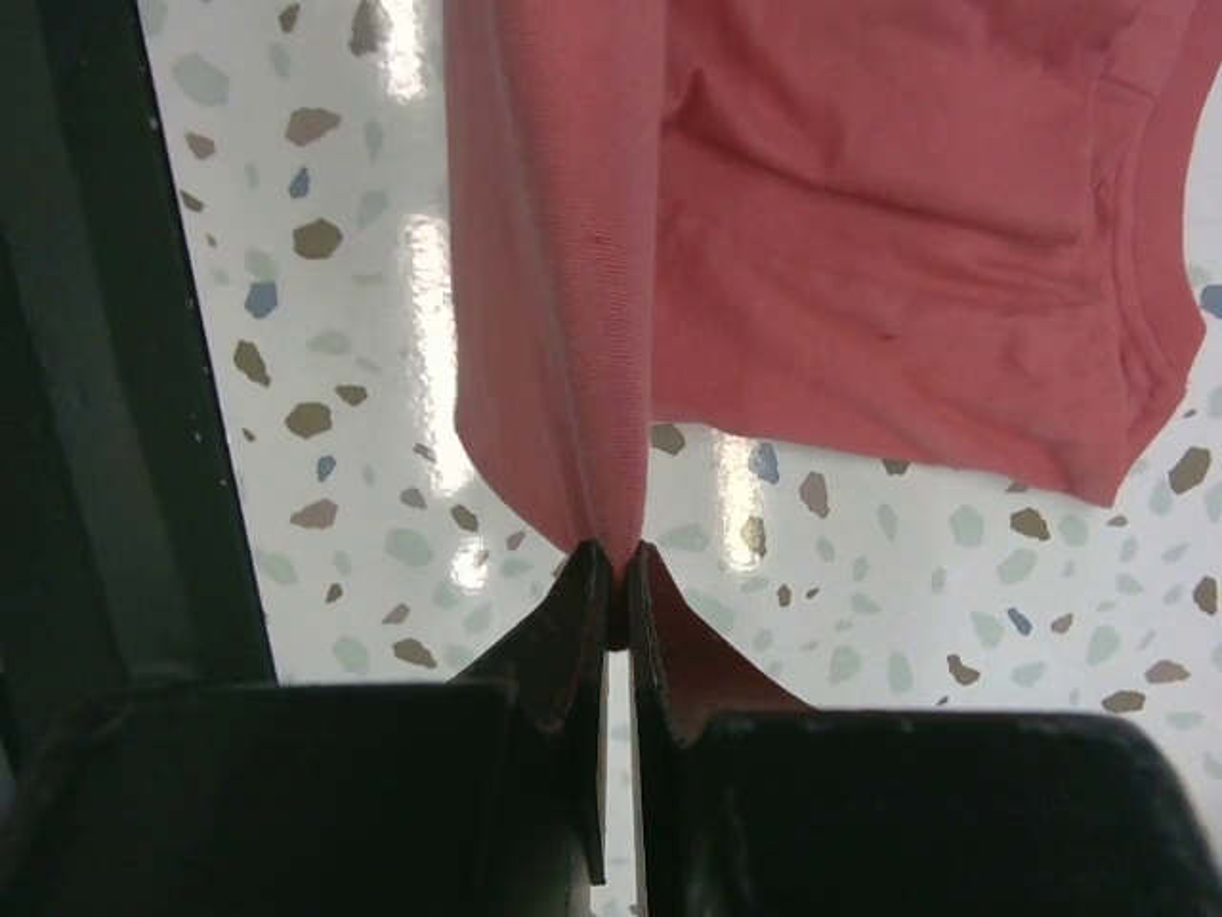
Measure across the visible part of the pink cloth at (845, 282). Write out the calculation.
True size ~ 29.0 cm
Opposite edges: (455, 282), (1186, 282)
Apparent size = 1186 - 455 = 731 px
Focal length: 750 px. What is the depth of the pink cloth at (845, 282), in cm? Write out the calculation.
Distance from the camera = focal length * true size / apparent size = 750 * 29.0 / 731 = 29.8 cm
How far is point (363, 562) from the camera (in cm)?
31.9
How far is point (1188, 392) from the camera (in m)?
0.31
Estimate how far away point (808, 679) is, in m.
0.34
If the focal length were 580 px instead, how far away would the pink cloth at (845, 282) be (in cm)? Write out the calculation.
Distance from the camera = focal length * true size / apparent size = 580 * 29.0 / 731 = 23.0 cm
